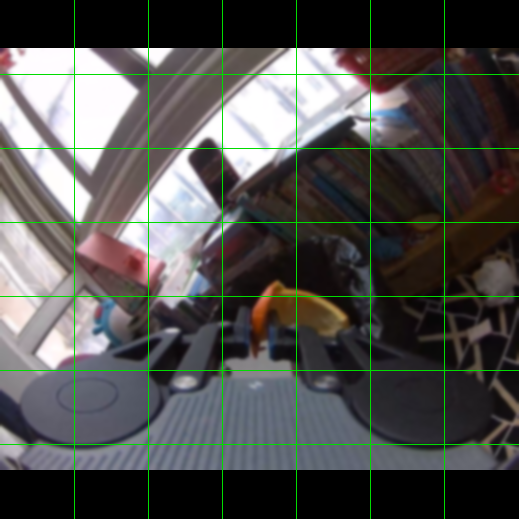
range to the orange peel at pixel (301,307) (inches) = 5.3
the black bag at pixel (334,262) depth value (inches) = 9.5
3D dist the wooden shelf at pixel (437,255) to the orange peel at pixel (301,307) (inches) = 13.0
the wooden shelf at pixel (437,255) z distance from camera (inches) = 12.5
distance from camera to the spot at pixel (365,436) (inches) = 1.4
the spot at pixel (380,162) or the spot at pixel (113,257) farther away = spot at pixel (113,257)
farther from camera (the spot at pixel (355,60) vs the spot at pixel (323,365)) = spot at pixel (355,60)
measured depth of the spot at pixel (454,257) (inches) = 12.2
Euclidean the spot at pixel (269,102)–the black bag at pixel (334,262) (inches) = 17.3
